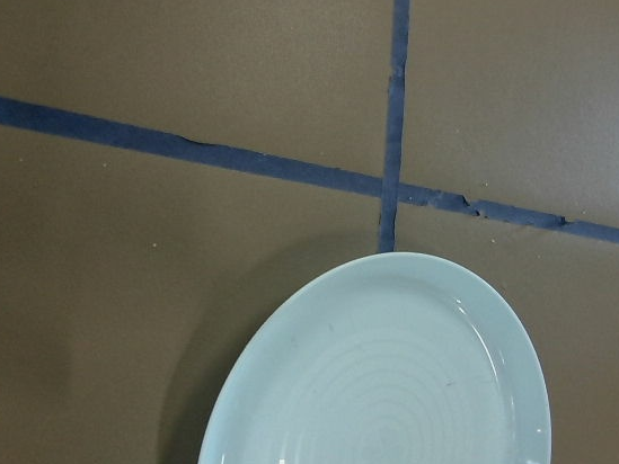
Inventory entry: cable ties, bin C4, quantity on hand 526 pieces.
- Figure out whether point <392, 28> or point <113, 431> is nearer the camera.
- Point <113, 431>.
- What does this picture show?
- A pale, shiny plate sits on a brown surface marked with crossing strips that look like worn tape.
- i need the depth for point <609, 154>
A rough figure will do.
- 13 inches.
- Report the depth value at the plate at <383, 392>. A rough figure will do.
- 10 inches.
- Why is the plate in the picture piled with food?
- The plate isn't piled with food; it is empty.
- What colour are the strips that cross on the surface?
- Dark blue
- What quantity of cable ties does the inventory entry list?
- The entry lists 526 pieces of cable ties.
